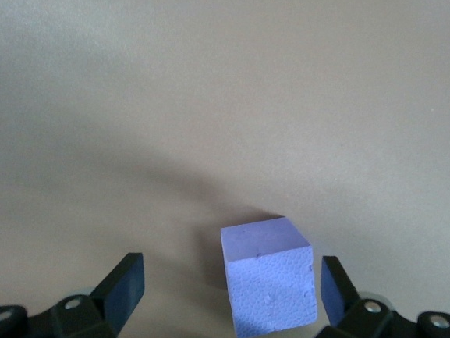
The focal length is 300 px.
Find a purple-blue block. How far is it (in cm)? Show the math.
Location: (267, 254)
Opposite edges: (227, 283), (312, 269)
Size in pixels = sqrt((312 - 227)^2 + (283 - 269)^2) = 86 px
Actual size: about 5.8 cm
Depth = focal length * actual size / size in pixels = 300 * 5.8 / 86 = 20.2 cm
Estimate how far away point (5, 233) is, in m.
0.223
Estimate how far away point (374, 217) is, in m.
0.275
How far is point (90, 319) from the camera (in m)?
0.094
